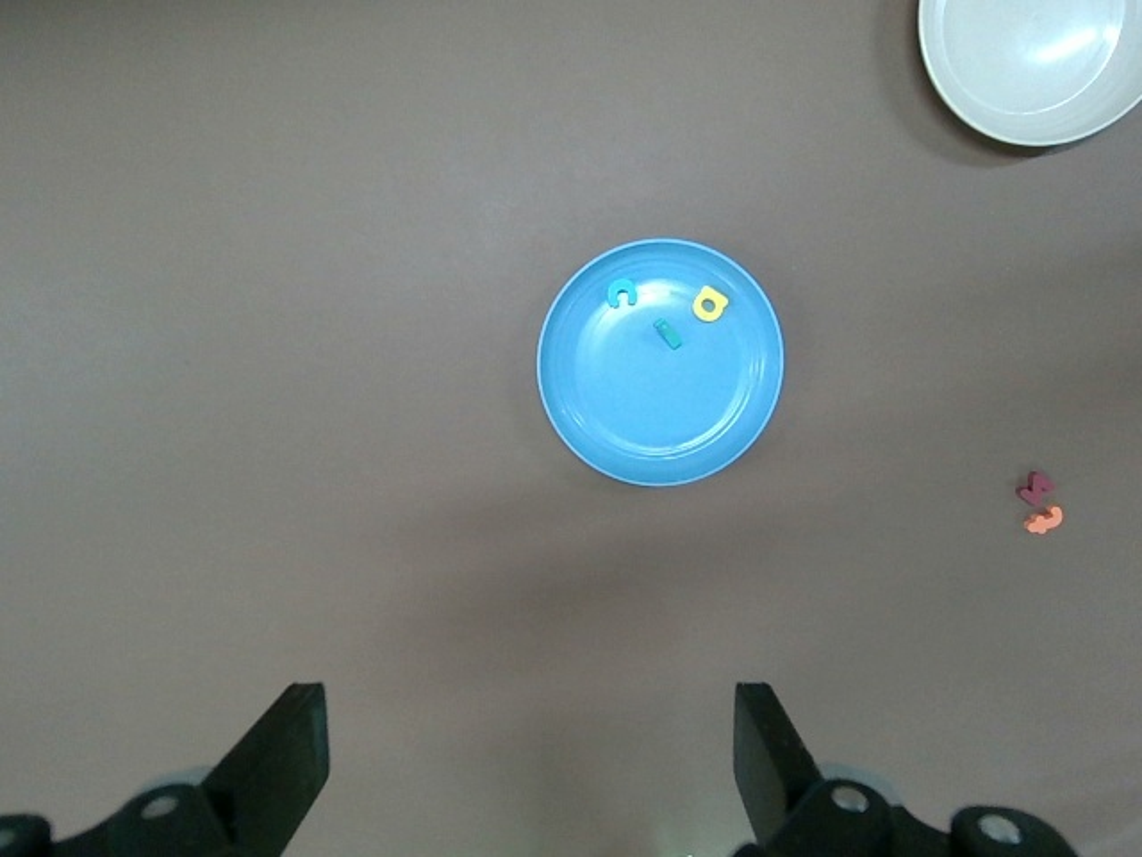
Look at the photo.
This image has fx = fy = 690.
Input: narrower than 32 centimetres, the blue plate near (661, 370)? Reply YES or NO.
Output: YES
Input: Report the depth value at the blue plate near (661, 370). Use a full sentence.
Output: Measured from the camera, the blue plate near (661, 370) is 57.0 centimetres away.
